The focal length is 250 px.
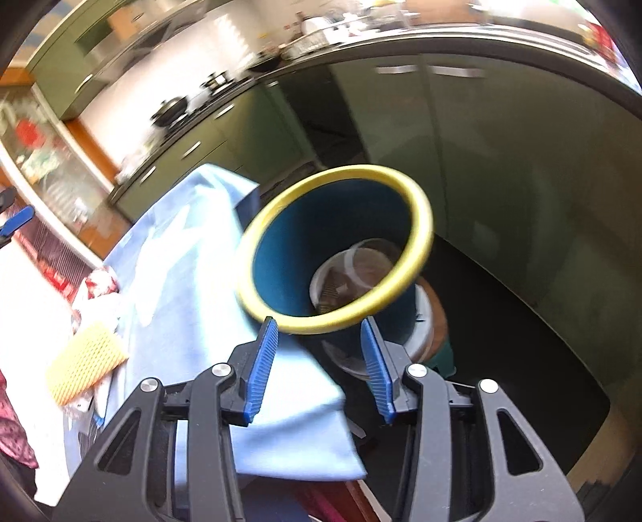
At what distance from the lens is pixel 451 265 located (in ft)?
2.717

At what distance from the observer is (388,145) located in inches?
29.67

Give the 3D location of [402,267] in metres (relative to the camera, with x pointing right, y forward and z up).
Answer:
(0.070, 0.198, -0.004)

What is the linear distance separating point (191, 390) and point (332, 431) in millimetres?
151

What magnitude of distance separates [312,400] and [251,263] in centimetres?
19.7

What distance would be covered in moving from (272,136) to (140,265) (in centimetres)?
144.9

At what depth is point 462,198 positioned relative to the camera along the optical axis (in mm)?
602

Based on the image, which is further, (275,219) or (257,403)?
(275,219)

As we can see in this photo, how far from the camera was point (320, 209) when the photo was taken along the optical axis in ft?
1.191

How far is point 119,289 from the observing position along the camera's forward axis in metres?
0.350

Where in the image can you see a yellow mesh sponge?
[84, 361]

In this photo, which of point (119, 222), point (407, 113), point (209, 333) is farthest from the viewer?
point (119, 222)

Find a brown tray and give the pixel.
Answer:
[353, 276]

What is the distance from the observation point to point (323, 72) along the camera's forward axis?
0.692 metres

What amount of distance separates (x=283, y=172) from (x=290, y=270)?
1510 millimetres

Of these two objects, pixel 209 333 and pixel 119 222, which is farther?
pixel 119 222

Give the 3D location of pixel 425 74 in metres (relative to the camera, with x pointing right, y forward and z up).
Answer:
(0.235, 0.386, 0.415)

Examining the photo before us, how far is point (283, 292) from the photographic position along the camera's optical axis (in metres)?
0.363

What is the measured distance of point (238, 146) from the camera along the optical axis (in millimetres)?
1445
